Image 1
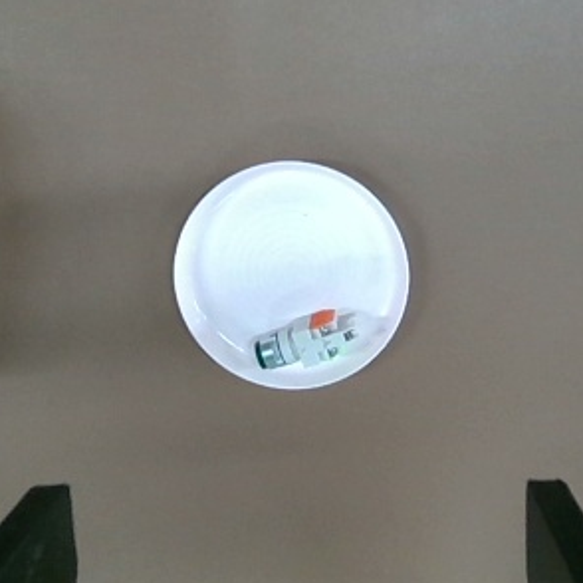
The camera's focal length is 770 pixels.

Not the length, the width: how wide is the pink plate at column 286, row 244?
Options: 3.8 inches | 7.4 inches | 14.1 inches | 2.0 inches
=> 7.4 inches
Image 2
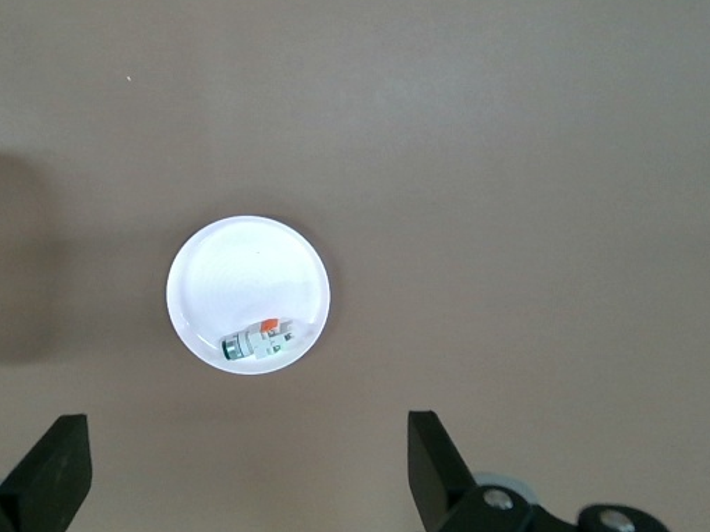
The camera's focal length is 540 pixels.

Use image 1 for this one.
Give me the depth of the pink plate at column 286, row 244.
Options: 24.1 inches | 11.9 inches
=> 24.1 inches
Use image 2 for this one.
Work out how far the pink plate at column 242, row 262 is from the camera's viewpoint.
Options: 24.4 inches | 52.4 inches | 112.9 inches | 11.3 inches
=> 24.4 inches
